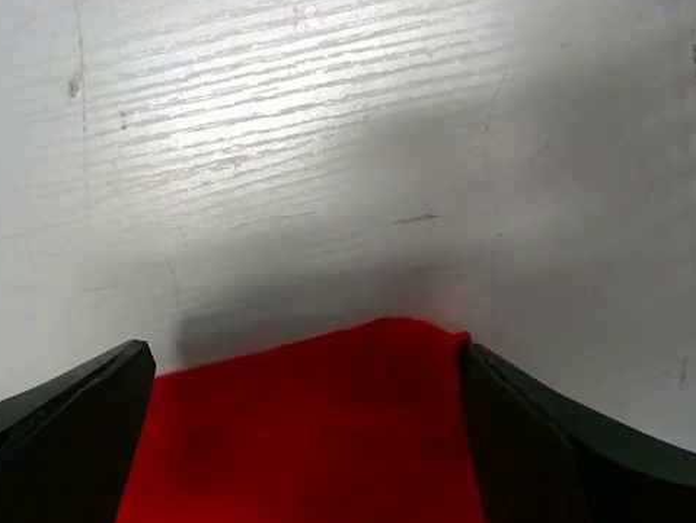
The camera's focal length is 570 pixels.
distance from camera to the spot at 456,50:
142 mm
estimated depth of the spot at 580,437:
86 mm
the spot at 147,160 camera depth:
151 mm
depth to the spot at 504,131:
146 mm
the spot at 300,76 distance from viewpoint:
145 mm
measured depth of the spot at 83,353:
164 mm
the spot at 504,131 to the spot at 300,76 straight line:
53 mm
